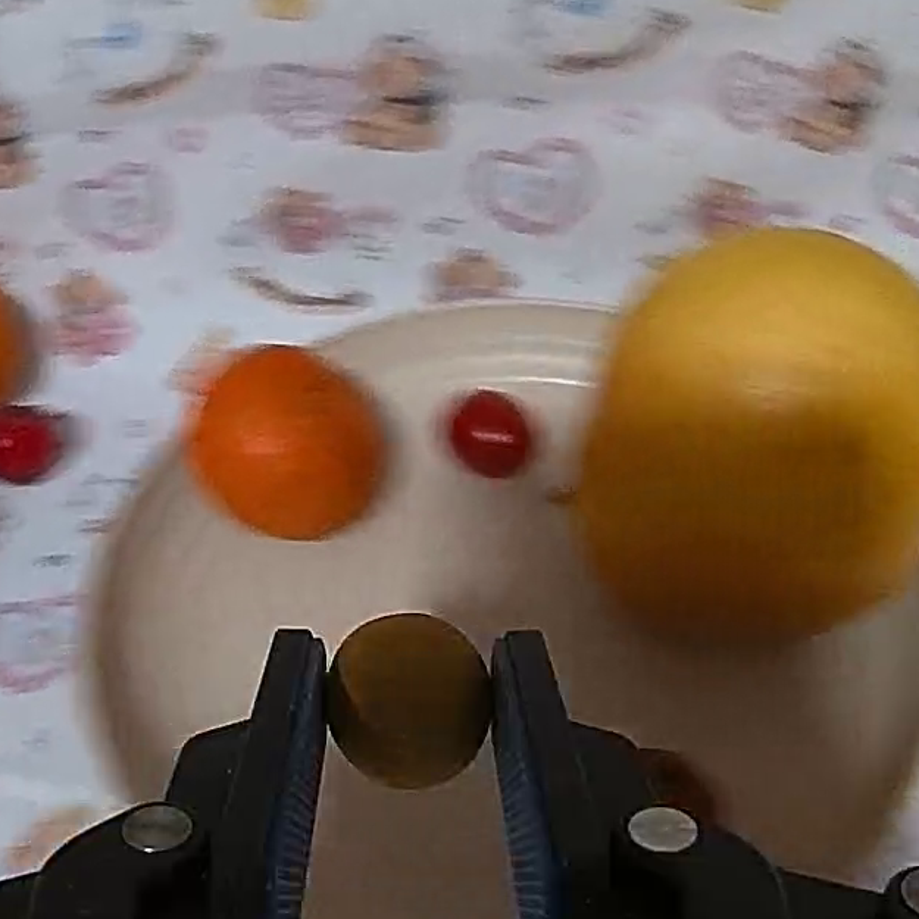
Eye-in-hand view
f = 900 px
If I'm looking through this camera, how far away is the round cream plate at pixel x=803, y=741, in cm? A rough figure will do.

Approximately 17cm.

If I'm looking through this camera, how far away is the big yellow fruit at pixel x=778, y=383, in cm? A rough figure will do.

Approximately 15cm.

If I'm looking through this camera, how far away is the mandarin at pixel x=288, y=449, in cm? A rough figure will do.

Approximately 21cm.

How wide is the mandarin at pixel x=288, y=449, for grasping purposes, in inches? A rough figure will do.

Approximately 2in.

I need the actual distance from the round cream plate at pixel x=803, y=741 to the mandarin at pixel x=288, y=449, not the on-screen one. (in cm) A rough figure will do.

Approximately 13cm.

